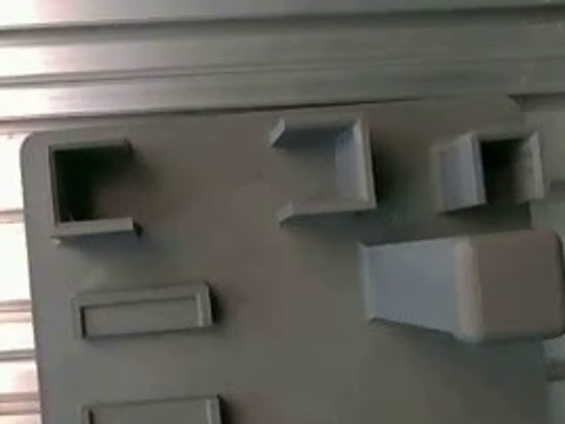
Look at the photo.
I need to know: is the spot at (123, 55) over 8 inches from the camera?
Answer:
Yes
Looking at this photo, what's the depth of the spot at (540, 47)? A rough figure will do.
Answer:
About 15 inches
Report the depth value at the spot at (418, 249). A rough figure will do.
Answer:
About 11 inches
